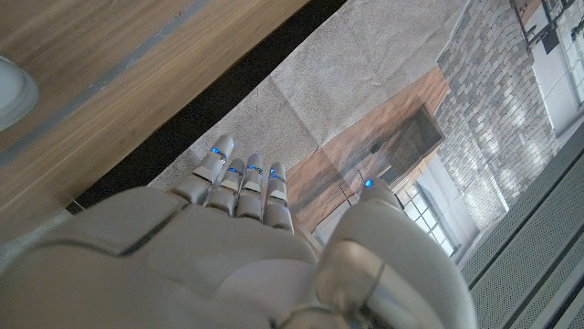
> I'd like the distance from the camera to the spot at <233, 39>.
Approx. 36.6 cm.
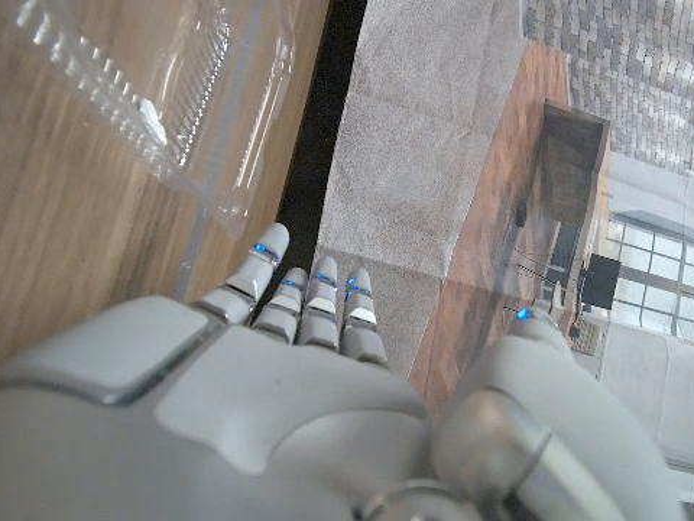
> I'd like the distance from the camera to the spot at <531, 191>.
Approx. 48.4 cm.
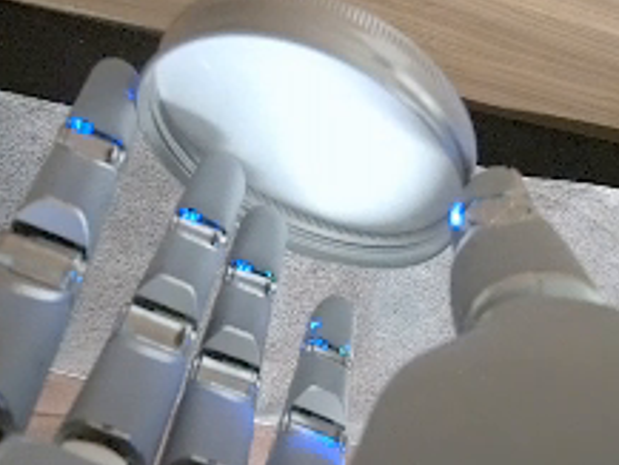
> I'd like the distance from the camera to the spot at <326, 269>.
Approx. 48.0 cm.
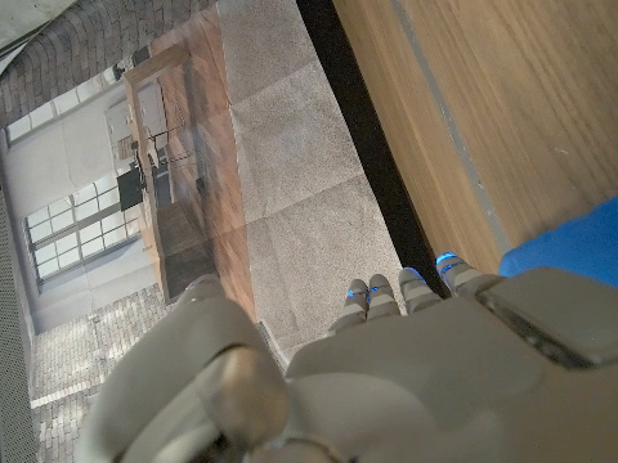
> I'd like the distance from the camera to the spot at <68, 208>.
Approx. 62.9 cm.
